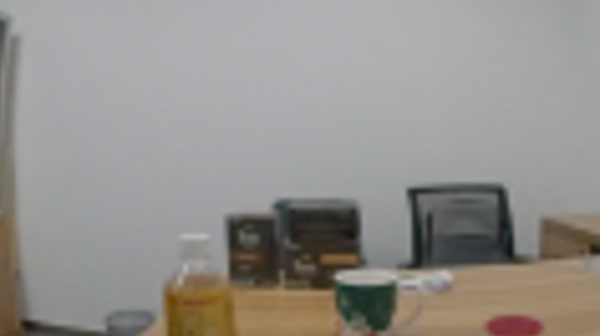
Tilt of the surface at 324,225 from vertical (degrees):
0 deg
